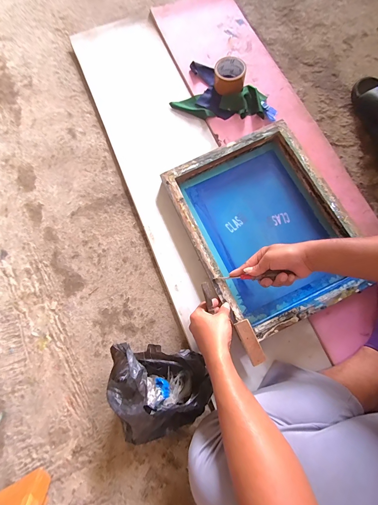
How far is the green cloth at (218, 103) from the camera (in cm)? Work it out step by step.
Endpoints: (169, 103), (265, 101)
Real size: about 27.6 cm
Apparent size = sqrt((265 - 169)^2 + (103 - 101)^2) = 96 px
Focal length: about 240 px
Distance = focal length * real size / apparent size = 240 * 27.6 / 96 = 69.0 cm
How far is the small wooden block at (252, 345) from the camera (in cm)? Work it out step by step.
Endpoints: (240, 321), (260, 364)
Real size: about 10.0 cm
Apparent size = sqrt((260 - 240)^2 + (364 - 321)^2) = 47 px
Distance = focal length * real size / apparent size = 240 * 10.0 / 47 = 51.1 cm
